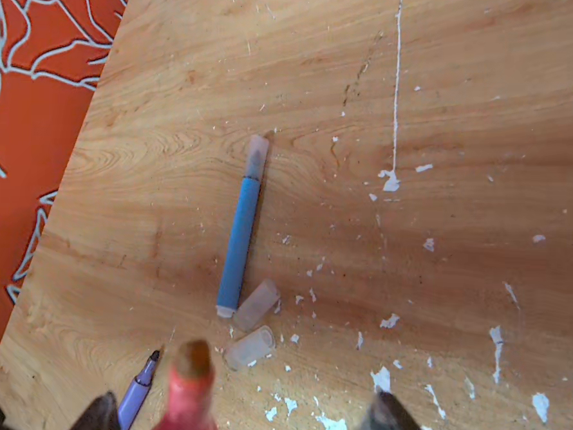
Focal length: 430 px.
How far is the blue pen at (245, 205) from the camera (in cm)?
31.8
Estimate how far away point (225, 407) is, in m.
0.294
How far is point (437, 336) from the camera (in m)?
0.216
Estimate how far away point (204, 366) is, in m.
0.073
